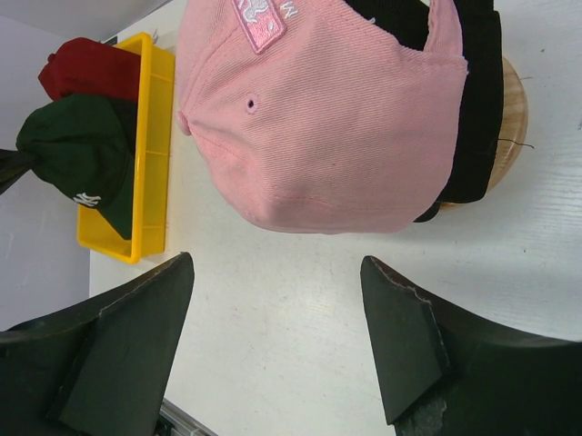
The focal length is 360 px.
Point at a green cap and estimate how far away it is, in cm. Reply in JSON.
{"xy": [74, 135], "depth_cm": 55.0}
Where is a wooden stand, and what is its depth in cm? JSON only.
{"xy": [514, 124], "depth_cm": 27.8}
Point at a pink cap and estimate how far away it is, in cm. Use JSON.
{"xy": [322, 123], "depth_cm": 14.4}
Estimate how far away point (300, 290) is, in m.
0.437
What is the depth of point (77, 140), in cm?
55.4
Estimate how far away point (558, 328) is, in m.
0.274
